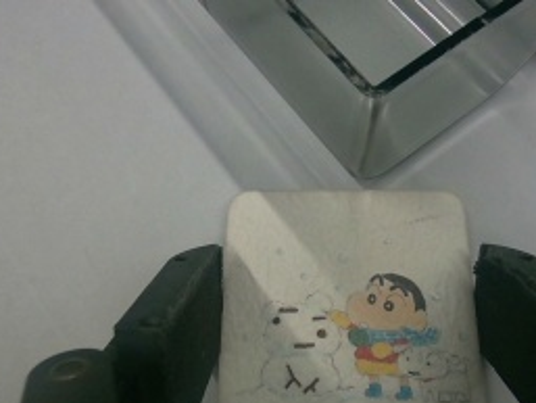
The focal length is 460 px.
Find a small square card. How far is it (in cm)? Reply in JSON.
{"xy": [349, 362], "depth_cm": 10.0}
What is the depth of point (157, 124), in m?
0.124
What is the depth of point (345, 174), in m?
0.120
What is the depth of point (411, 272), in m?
0.101
